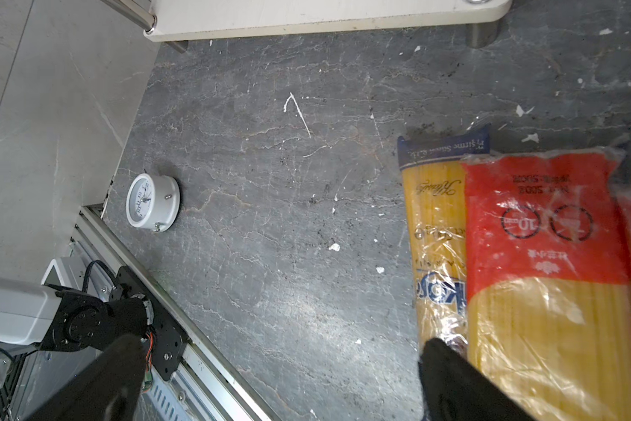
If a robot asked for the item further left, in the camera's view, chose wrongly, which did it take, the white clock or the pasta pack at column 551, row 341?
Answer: the pasta pack
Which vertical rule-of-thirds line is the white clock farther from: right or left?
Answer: right
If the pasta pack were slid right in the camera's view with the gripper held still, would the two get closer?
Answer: no
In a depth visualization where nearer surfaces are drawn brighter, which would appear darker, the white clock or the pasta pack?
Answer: the white clock
